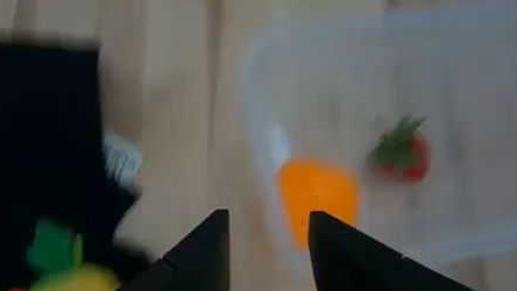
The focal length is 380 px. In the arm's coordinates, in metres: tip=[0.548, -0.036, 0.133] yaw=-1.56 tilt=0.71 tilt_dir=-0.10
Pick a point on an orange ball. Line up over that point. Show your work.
Orange ball: pixel (319, 191)
Going straight down, the gripper lands at: (235, 271)
Offset right in the image ~ 0.042 m
Offset up in the image ~ 0.038 m
Image right, in the arm's axes = (cos(yaw), sin(yaw)) = (cos(-1.56), sin(-1.56)) = (0.011, -1.000)
Image up, in the arm's axes = (-sin(yaw), cos(yaw)) = (1.000, 0.011)
Move = offset right * image right + offset up * image up = 0.042 * (0.011, -1.000) + 0.038 * (1.000, 0.011) = (0.038, -0.042) m
Goal = tip + move = (0.548, -0.036) + (0.038, -0.042) = (0.586, -0.078) m
Length of the move = sqrt(0.038**2 + (-0.042)**2) = 0.057 m
Lined up before the move (within 0.02 m)? 0.057 >= 0.02, so no
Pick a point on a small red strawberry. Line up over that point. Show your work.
Small red strawberry: pixel (403, 154)
Going straight down, the gripper lands at: (235, 271)
Offset right in the image ~ 0.106 m
Offset up in the image ~ 0.071 m
Image right, in the arm's axes = (cos(yaw), sin(yaw)) = (cos(-1.56), sin(-1.56)) = (0.011, -1.000)
Image up, in the arm's axes = (-sin(yaw), cos(yaw)) = (1.000, 0.011)
Move = offset right * image right + offset up * image up = 0.106 * (0.011, -1.000) + 0.071 * (1.000, 0.011) = (0.072, -0.105) m
Goal = tip + move = (0.548, -0.036) + (0.072, -0.105) = (0.620, -0.141) m
Length of the move = sqrt(0.072**2 + (-0.105)**2) = 0.127 m
Lined up before the move (within 0.02 m)? 0.127 >= 0.02, so no
